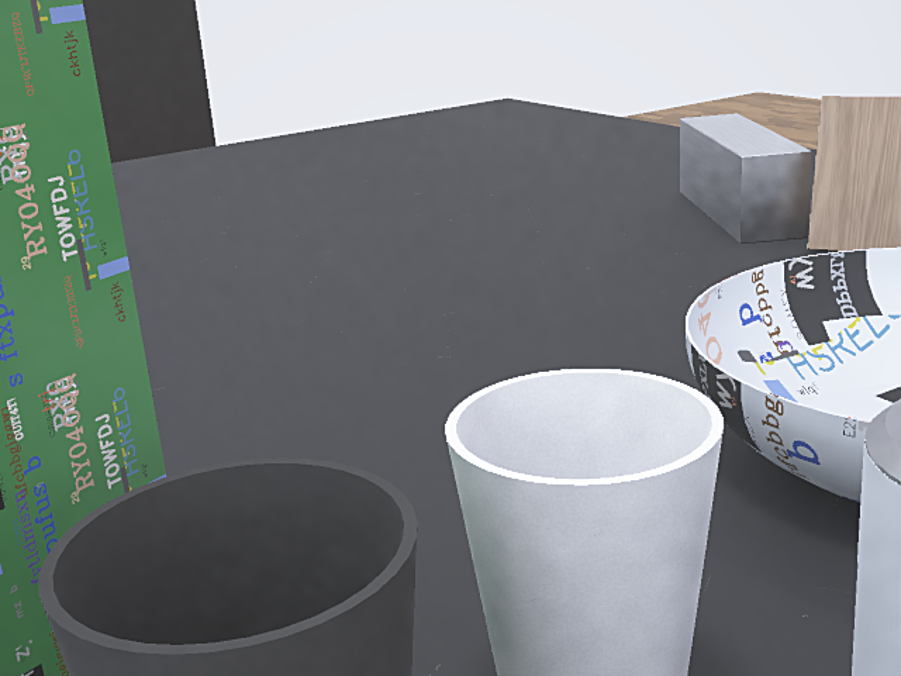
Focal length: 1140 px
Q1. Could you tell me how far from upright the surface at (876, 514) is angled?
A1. about 0 deg

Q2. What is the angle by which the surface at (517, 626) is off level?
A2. about 83 deg

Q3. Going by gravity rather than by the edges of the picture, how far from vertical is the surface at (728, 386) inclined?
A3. about 3 deg

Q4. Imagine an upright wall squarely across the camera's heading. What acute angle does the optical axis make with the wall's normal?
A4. about 20 deg

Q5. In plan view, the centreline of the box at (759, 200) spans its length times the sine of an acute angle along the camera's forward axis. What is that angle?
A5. about 86 deg

